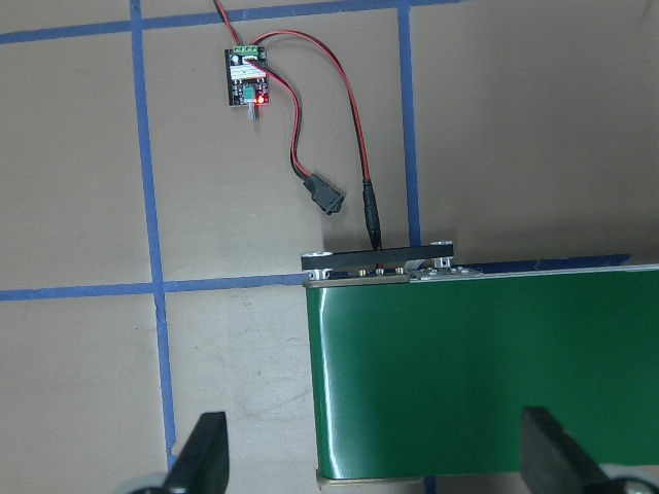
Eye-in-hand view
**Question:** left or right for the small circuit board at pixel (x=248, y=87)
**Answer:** Left

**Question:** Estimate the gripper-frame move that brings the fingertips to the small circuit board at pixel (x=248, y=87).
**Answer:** 88 mm left, then 168 mm up, then 277 mm forward

